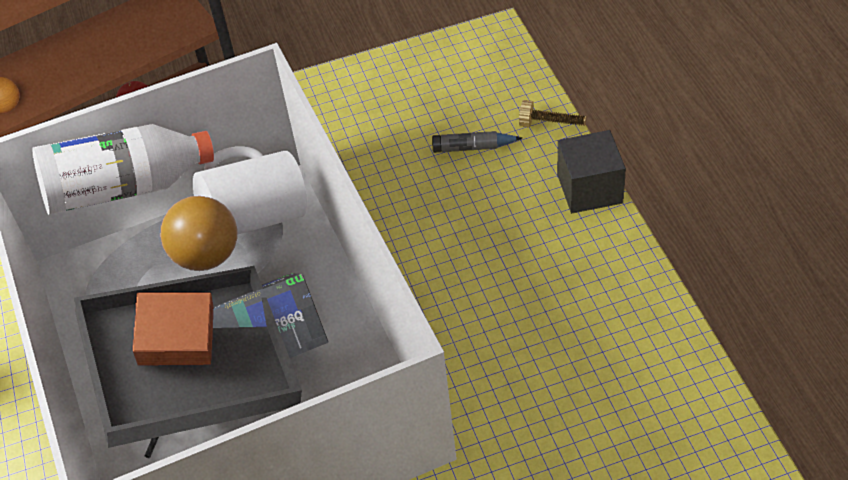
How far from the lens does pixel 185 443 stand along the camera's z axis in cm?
110.6

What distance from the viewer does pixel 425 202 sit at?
1268mm

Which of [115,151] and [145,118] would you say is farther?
[145,118]

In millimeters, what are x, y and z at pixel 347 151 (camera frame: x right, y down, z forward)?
(-83, -96, 1323)

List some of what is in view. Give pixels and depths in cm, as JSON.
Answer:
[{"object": "marker", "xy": [471, 141], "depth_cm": 129.5}, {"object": "mug", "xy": [254, 187], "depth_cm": 112.1}]

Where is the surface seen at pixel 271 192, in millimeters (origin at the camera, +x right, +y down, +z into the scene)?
(-140, -44, 1127)

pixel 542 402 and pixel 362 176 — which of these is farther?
pixel 362 176

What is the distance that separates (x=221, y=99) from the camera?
1202 mm

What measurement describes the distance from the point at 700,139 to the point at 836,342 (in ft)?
1.691

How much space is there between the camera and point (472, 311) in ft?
3.859

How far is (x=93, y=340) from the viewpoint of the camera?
3.362 ft

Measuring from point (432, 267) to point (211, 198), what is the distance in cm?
24.8

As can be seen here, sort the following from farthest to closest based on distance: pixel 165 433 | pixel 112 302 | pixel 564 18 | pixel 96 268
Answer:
1. pixel 564 18
2. pixel 96 268
3. pixel 112 302
4. pixel 165 433

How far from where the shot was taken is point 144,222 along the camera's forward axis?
1277 millimetres

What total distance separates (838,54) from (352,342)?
1714 millimetres

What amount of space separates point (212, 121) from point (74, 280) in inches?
8.43

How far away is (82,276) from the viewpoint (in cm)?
123.8

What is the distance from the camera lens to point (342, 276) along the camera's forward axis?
1.212 m
